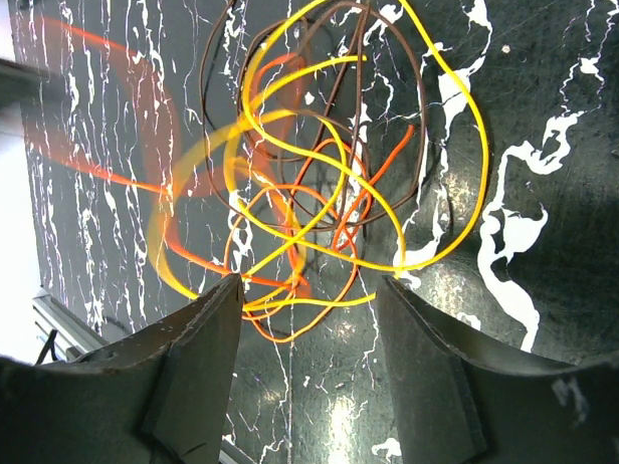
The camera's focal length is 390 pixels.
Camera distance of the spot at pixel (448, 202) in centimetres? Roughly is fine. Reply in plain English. The distance from the camera to the spot at pixel (448, 202) is 17 cm.
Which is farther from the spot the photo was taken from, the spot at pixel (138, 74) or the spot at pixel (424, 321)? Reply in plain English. Of the pair the spot at pixel (138, 74) and the spot at pixel (424, 321), the one farther out is the spot at pixel (138, 74).
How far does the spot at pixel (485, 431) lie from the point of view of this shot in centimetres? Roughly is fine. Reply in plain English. The spot at pixel (485, 431) lies at roughly 6 cm from the camera.
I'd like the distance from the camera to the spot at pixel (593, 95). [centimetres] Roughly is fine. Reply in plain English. The camera sees the spot at pixel (593, 95) at a depth of 13 cm.
